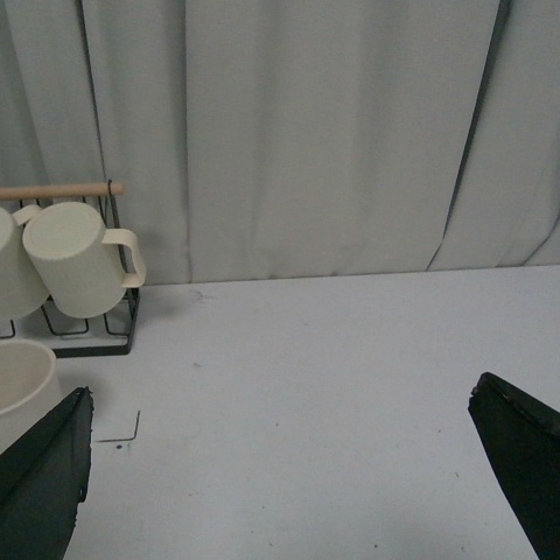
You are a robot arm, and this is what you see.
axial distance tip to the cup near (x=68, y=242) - 0.309 metres.
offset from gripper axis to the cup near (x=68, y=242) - Left: 0.152 metres, down: 0.107 metres.
